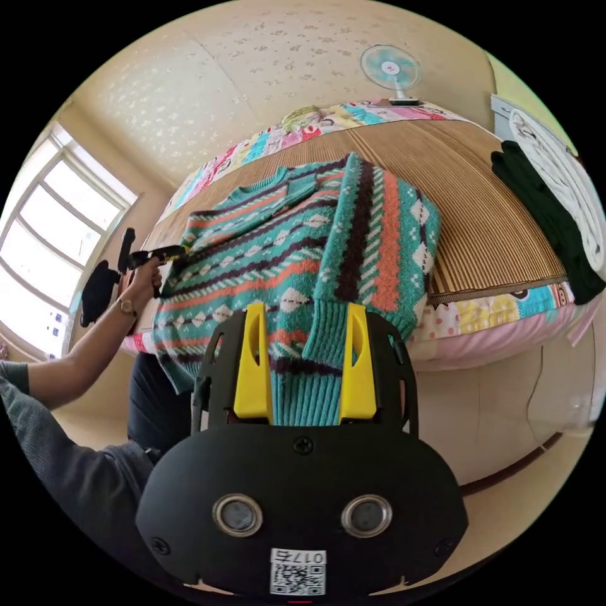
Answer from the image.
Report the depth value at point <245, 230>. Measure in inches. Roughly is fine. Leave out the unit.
16

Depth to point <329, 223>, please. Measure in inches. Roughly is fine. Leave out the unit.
11

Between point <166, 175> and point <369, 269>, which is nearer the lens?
point <369, 269>

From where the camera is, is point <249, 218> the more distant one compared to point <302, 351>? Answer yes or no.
Yes.

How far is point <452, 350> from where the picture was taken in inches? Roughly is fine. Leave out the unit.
8

